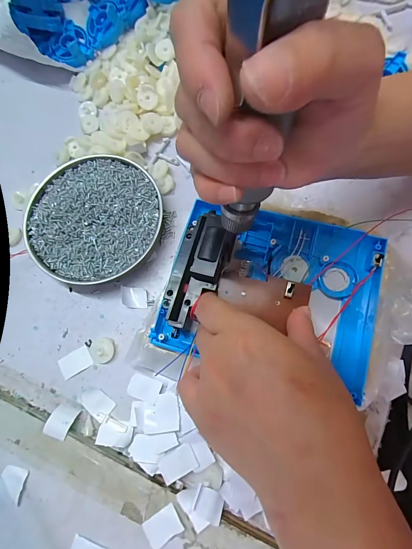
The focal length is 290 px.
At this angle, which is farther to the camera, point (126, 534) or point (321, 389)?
point (126, 534)

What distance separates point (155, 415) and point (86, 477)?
0.230 feet

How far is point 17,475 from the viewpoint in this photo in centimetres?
23.9

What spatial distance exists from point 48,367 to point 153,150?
0.248 meters

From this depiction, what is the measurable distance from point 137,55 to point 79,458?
0.423m

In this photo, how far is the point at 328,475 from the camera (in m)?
0.123

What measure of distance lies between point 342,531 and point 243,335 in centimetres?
8.8

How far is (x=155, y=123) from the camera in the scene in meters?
0.314

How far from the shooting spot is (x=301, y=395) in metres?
0.137

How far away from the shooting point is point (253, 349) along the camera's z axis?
15.2cm

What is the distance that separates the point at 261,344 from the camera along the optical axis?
0.154 m

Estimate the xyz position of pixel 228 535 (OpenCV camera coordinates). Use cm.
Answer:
(1.7, 19.5, 21.6)

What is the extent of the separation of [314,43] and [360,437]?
6.20 inches

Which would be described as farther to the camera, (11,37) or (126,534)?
(11,37)

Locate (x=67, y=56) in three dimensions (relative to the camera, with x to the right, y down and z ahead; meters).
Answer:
(-0.166, -0.261, 0.344)

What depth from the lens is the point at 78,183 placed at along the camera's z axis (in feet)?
0.960

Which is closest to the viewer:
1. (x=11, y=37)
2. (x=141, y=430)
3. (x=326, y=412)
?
(x=326, y=412)

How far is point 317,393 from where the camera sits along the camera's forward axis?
138 mm

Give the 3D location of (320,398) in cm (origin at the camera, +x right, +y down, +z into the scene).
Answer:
(5.5, 5.9, 13.7)

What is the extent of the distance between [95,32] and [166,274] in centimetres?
31.0

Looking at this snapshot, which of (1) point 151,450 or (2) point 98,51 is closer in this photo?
(1) point 151,450

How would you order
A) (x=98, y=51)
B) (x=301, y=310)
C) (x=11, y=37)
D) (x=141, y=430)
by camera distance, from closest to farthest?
(x=301, y=310)
(x=141, y=430)
(x=11, y=37)
(x=98, y=51)

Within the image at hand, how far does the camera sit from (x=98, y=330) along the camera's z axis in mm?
276
